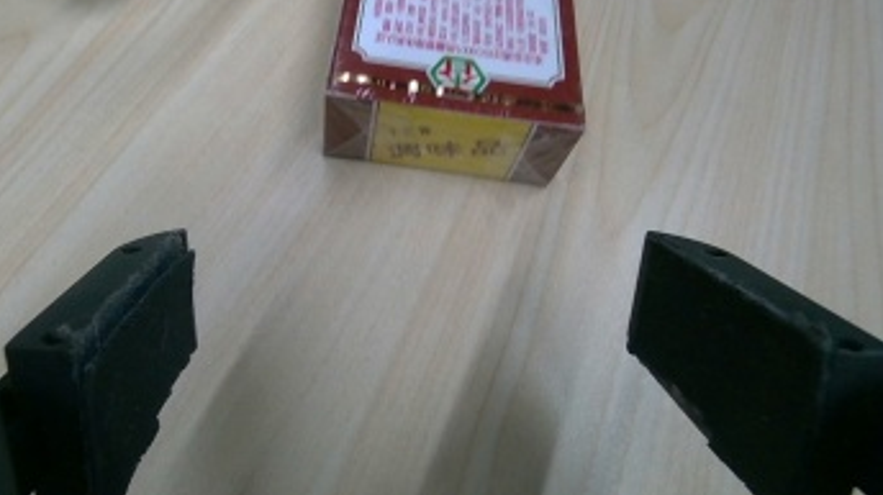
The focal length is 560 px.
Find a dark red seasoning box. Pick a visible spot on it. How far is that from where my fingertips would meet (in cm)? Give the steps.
Where the fingertips would meet: at (412, 263), depth ≈ 11.4 cm
Dark red seasoning box: at (453, 83), depth ≈ 12.7 cm
Ahead = object depth - fingertip depth = 12.7 - 11.4 = 1.3 cm
Right of the fingertips ≈ 1.1 cm
Down from the fingertips ≈ -4.0 cm
Total distance = √(ahead² + right² + down²) = √(1.3² + 1.1² + (-4.0)²) = 4.3 cm
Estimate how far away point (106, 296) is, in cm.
7.1
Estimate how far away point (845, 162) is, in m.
0.156
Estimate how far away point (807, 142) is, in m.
0.159
